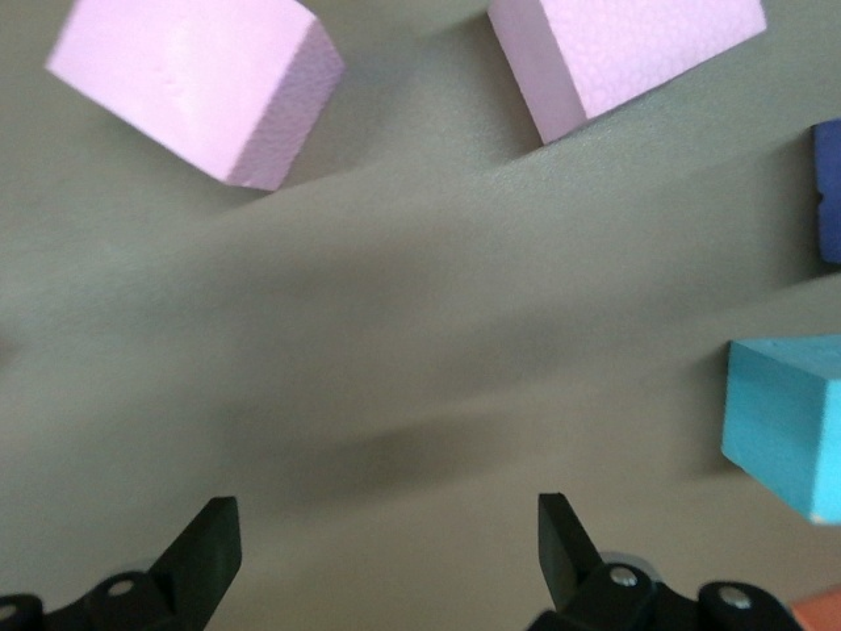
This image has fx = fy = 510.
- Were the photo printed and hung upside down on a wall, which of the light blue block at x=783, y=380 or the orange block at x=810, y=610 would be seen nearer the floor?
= the light blue block
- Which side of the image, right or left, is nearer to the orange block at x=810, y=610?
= right
